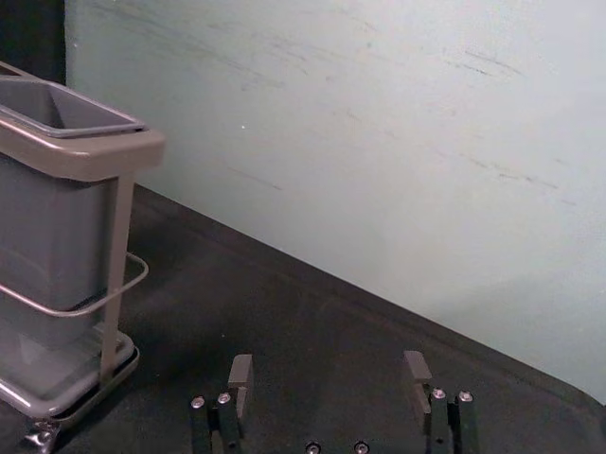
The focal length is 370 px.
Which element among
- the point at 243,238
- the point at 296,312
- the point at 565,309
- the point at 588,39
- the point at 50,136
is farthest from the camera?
the point at 565,309

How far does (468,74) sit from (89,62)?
0.731 metres

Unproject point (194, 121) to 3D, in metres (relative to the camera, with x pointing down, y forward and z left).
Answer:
(-0.212, 0.738, 0.214)

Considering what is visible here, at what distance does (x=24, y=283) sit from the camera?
181 millimetres

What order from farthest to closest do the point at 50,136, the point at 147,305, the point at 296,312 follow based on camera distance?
the point at 296,312 > the point at 147,305 > the point at 50,136

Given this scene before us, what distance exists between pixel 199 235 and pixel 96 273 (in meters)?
0.225

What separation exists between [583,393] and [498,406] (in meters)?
0.111

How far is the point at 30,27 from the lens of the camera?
0.708 metres

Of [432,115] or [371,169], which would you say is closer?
[432,115]

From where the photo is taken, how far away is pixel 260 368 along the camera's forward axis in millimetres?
286

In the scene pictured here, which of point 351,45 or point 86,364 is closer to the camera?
point 86,364

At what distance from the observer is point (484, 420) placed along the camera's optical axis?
1.016 ft

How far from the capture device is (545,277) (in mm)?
643

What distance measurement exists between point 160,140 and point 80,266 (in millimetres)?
72

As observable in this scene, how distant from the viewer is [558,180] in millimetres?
586

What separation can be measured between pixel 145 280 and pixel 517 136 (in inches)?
22.53

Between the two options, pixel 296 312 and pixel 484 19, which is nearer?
pixel 296 312

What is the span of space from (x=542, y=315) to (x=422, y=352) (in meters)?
0.446

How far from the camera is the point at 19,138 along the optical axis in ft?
0.439

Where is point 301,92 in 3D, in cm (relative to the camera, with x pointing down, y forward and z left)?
(-23.9, 65.5, 0.1)

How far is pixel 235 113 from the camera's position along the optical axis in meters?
0.706

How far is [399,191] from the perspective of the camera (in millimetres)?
665

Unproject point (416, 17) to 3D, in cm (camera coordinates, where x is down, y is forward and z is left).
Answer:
(-32.2, 56.5, -17.4)
